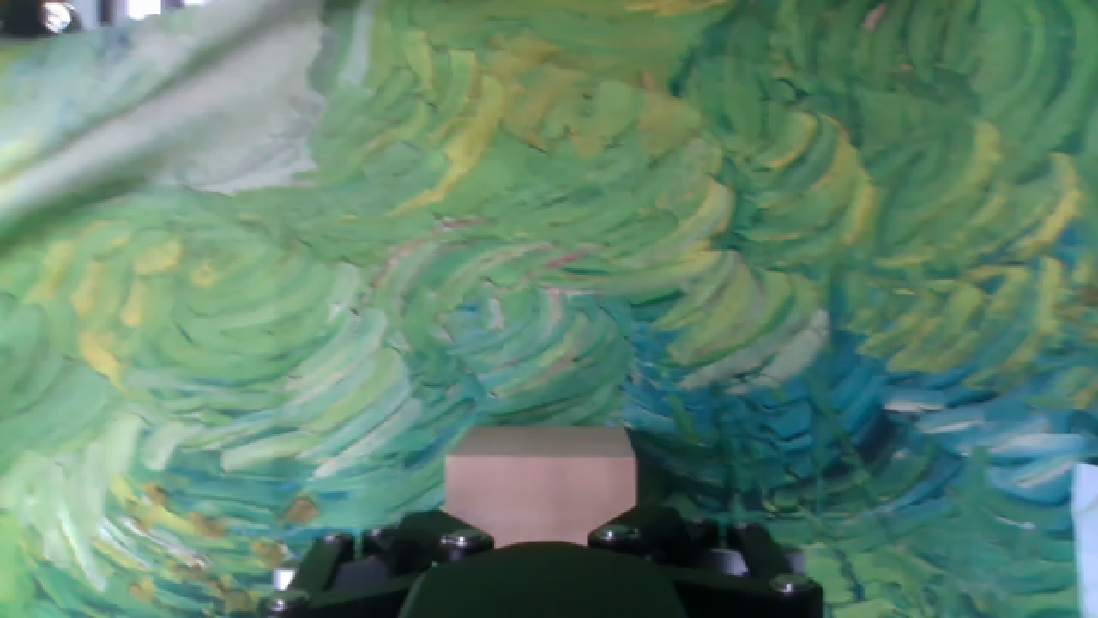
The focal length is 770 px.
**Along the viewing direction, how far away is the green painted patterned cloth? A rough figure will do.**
0.30 metres

